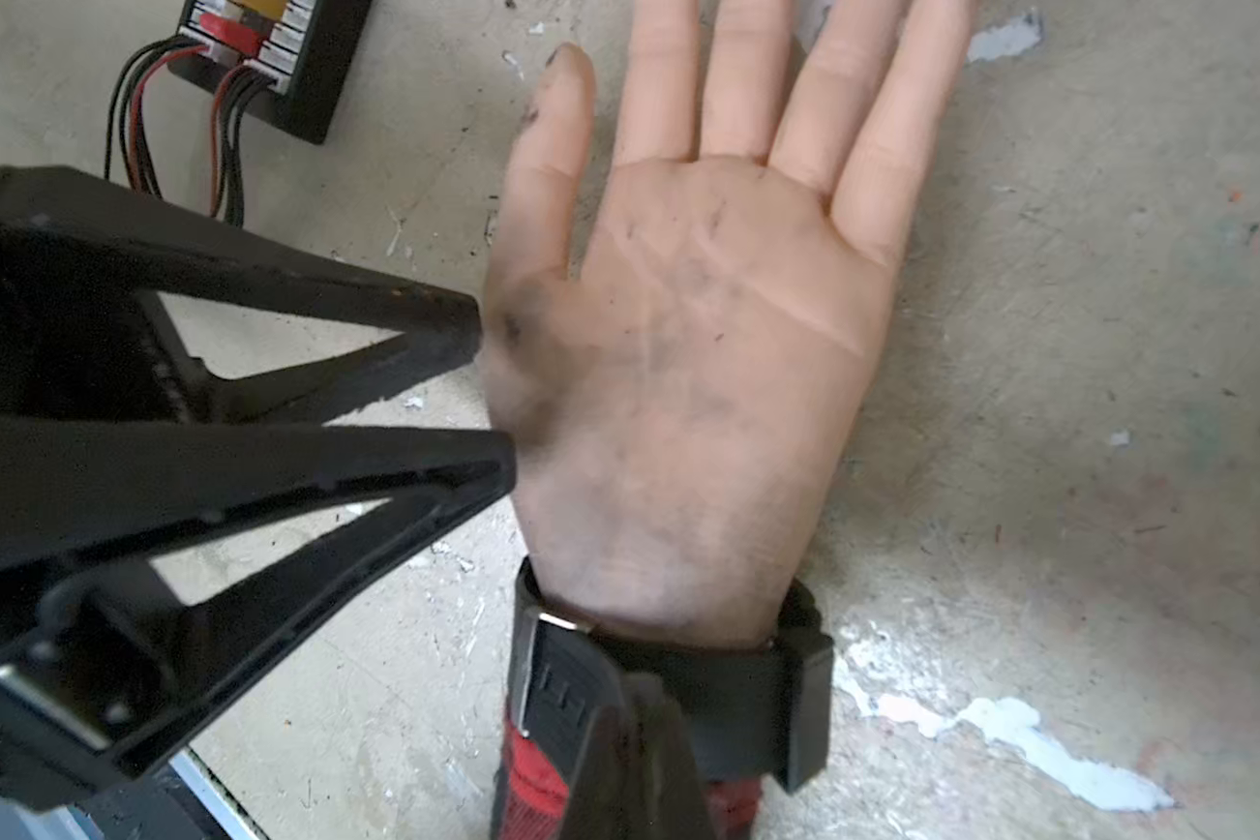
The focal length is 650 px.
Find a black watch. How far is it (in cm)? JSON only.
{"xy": [750, 696], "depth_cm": 12.1}
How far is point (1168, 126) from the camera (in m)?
0.143
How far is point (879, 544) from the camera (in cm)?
16.5
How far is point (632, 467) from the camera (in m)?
0.132
